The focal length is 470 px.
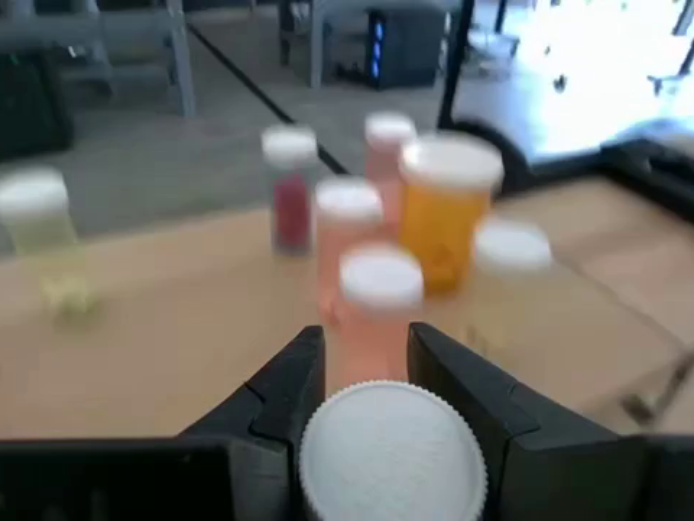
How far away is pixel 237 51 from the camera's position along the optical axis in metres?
3.816

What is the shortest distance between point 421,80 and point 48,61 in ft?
7.361

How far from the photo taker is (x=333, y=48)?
336.4 cm

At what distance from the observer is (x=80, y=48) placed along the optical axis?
257.7 cm

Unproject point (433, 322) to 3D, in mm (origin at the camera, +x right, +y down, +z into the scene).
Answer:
(39, 28, 219)

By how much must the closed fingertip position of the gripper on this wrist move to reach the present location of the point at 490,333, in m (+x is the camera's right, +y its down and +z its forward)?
(0.053, 0.009, 0.078)

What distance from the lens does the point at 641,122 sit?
2.907 m

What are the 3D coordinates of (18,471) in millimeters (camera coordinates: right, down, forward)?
(-26, 16, 35)

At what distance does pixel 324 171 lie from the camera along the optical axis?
7.268 feet

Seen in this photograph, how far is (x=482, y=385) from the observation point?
0.074m

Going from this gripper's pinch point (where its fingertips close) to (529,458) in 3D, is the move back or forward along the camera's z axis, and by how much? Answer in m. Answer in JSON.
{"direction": "back", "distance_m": 0.056}

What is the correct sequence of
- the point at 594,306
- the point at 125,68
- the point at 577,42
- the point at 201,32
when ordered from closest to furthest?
the point at 594,306 < the point at 125,68 < the point at 577,42 < the point at 201,32

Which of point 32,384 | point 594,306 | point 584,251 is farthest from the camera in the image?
point 584,251

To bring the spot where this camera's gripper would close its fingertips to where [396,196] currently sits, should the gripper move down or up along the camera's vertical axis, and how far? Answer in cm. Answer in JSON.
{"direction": "up", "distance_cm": 5.6}

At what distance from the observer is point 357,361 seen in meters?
0.170

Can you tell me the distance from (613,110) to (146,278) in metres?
3.469

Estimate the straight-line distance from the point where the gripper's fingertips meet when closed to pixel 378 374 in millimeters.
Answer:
62

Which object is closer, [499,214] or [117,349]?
[117,349]

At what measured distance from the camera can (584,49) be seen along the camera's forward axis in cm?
370.8

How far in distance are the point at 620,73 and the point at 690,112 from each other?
2.019ft

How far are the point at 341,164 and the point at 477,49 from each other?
6.378ft

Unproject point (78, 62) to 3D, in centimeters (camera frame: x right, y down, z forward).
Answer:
(-157.3, -115.6, 264.7)

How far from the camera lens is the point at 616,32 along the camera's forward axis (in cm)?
375.4

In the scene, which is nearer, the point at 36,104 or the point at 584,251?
the point at 584,251

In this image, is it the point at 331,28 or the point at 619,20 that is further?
the point at 619,20

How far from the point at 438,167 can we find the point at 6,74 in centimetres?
260.6

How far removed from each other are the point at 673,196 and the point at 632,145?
0.272 ft
